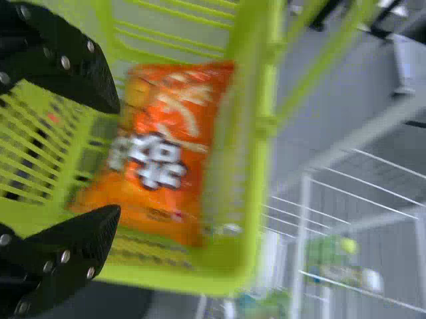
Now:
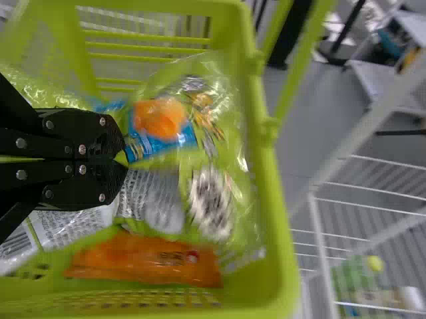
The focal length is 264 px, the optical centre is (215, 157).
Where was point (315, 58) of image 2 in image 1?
[358, 27]
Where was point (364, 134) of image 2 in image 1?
[372, 133]
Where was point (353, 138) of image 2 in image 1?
[361, 134]
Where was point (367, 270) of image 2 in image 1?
[339, 249]
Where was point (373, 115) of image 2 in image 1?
[387, 117]
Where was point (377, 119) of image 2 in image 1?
[390, 123]
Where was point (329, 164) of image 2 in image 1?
[332, 152]
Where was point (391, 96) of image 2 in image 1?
[410, 104]
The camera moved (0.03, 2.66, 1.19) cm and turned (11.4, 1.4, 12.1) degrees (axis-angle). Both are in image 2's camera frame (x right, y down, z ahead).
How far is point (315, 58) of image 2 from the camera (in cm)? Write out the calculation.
Match in image 1: (358, 27)
Lens distortion: small
With the camera's turn undone = (358, 27) rotated by (-11.4, -1.4, -12.1) degrees = (316, 65)
Shift in y = 65 − 58 = 7 px, too small to triangulate
Depth by eye ≈ 219.2 cm
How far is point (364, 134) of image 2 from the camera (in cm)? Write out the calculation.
Match in image 1: (372, 133)
Lens distortion: small
With the camera's turn undone = (372, 133) rotated by (-11.4, -1.4, -12.1) degrees = (359, 154)
Shift in y = 154 − 134 = 20 px
Pixels from centre = 154 − 157 = -3 px
Depth = (focal length × move down − pixels from centre × move ahead) ÷ shift = (264 × 2.66 − (-3) × 1.19) ÷ 20 = (702.24 − (-3.57)) ÷ 20 = 705.81 ÷ 20 = 35.3 cm
